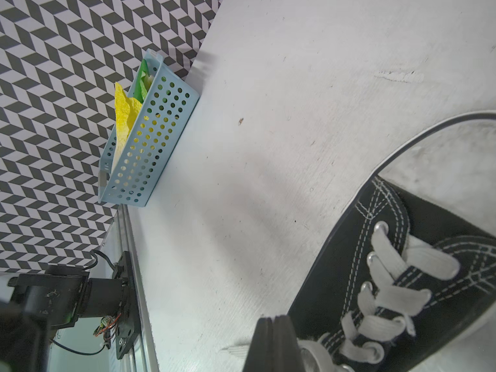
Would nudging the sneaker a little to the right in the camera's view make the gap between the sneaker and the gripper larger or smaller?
larger
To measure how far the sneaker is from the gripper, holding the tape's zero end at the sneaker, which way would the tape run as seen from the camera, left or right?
left
